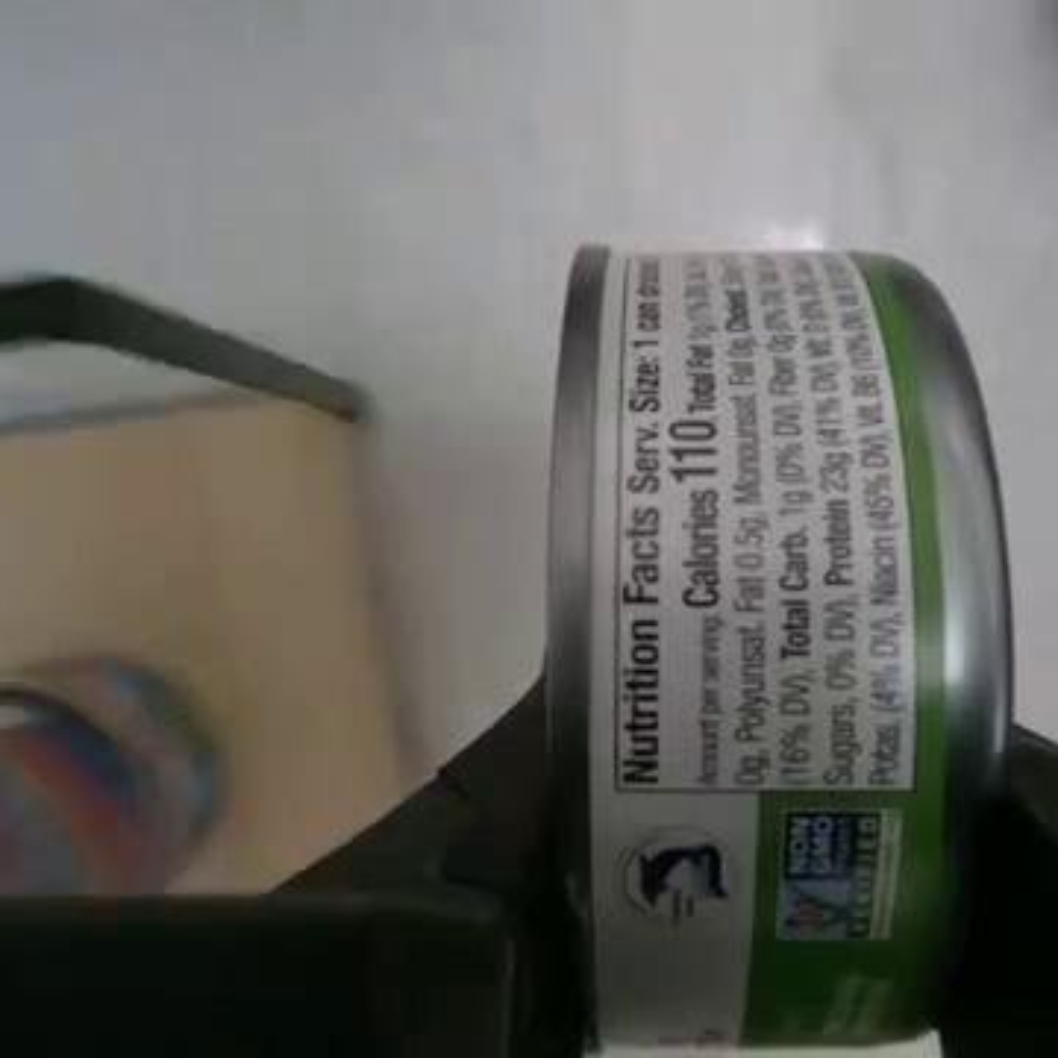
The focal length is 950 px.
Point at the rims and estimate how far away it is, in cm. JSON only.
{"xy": [583, 706], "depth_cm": 7.0}
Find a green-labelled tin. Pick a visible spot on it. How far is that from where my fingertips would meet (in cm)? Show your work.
Where the fingertips would meet: at (740, 694), depth ≈ 10.9 cm
Green-labelled tin: at (768, 504), depth ≈ 7.2 cm
Ahead = object depth - fingertip depth = 7.2 - 10.9 = -3.7 cm
Right of the fingertips ≈ -0.2 cm
Down from the fingertips ≈ -2.1 cm
Distance = sqrt(ahead^2 + right^2 + down^2) = sqrt((-3.7)^2 + (-0.2)^2 + (-2.1)^2) = 4.3 cm
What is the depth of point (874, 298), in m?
0.087
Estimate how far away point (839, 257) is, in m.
0.094
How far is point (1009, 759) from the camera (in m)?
0.077
